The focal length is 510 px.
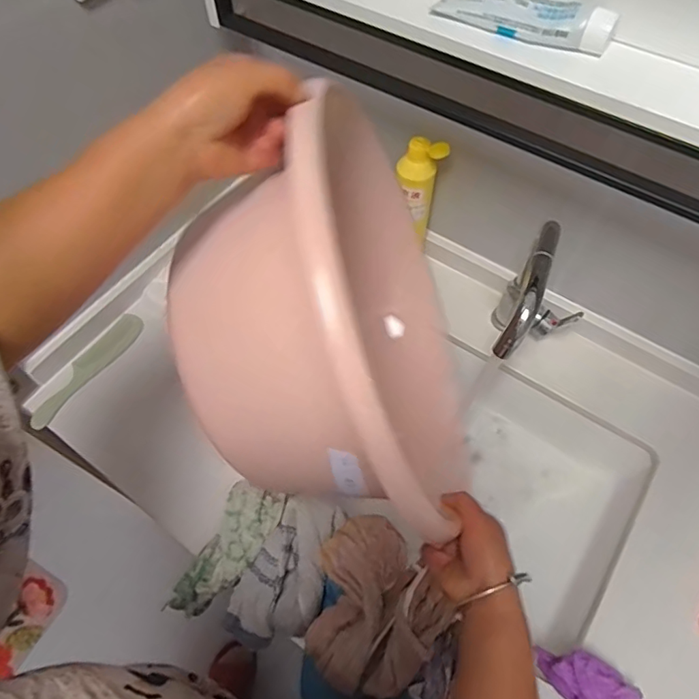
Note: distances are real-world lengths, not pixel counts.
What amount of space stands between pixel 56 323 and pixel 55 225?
72mm

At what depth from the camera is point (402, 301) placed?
0.705 metres

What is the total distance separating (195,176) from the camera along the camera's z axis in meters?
0.354

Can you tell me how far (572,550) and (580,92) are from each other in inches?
22.72

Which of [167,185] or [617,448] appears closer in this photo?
[167,185]

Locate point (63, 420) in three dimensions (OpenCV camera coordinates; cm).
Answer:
(-41.5, 10.3, 74.0)

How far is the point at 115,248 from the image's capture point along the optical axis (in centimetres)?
35.3

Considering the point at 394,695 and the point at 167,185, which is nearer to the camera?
the point at 167,185

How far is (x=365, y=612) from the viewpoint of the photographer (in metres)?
0.512

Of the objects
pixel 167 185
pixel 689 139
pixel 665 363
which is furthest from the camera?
pixel 665 363

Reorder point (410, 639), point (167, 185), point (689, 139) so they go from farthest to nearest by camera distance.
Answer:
1. point (410, 639)
2. point (689, 139)
3. point (167, 185)

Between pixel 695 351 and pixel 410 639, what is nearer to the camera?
pixel 410 639

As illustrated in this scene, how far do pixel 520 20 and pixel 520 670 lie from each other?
0.547m

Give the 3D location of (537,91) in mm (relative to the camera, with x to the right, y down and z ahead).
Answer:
(183, -252, 498)

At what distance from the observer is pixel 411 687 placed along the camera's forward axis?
48.1 cm

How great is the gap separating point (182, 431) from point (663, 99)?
78.9cm

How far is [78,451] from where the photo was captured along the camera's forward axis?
769mm

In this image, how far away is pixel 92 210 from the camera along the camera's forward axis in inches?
12.63

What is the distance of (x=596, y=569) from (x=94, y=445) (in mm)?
735

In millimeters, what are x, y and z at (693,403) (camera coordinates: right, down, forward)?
(491, 77, 737)

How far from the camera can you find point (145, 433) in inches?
33.09

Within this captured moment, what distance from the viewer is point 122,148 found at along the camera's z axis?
1.025 feet

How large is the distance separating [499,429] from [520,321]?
33.7 centimetres
